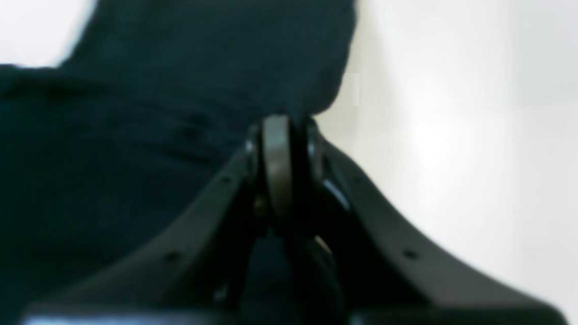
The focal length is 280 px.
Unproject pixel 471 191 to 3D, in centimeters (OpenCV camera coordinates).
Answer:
(9.8, 1.5, 14.8)

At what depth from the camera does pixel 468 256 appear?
0.455 feet

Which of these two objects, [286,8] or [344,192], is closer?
[344,192]

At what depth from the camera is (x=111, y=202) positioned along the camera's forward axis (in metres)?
0.141

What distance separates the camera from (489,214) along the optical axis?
14.4 cm

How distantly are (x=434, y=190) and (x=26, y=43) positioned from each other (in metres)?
0.272

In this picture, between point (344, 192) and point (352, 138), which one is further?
point (352, 138)

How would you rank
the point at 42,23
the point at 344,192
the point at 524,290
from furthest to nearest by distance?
the point at 42,23 → the point at 524,290 → the point at 344,192

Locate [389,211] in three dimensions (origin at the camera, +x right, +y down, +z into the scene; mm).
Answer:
(25, 12, 71)

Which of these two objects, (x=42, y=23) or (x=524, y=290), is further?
(x=42, y=23)

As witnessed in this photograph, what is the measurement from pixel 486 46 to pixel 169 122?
19.9 centimetres

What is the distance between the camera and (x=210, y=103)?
156mm

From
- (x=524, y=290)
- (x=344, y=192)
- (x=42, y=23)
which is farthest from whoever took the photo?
(x=42, y=23)

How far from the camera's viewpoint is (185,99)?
15.7cm

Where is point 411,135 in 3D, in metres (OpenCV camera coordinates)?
(0.070, -0.015, 0.158)

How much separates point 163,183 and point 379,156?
115mm

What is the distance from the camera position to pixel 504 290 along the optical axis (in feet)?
0.158

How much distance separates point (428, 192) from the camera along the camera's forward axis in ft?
0.488

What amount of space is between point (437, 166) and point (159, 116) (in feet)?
0.507

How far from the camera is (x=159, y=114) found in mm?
154

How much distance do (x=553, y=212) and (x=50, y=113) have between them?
0.906 feet

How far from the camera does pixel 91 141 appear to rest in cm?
15.1

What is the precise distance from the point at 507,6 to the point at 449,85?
0.080 m
